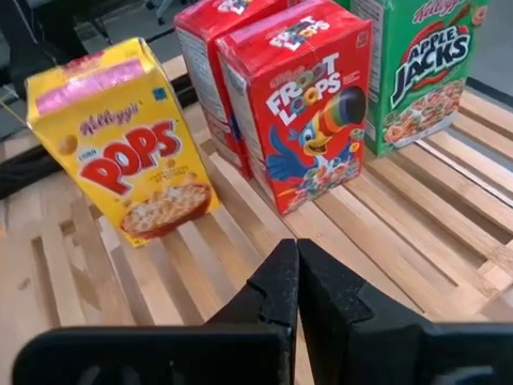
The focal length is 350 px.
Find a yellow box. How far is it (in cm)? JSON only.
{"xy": [106, 122], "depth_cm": 18.4}
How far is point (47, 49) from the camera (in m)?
0.50
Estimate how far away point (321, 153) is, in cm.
22.3
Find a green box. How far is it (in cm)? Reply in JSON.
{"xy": [424, 28], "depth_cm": 20.2}
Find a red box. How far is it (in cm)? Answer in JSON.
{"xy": [296, 58], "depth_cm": 16.5}
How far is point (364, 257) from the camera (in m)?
0.23
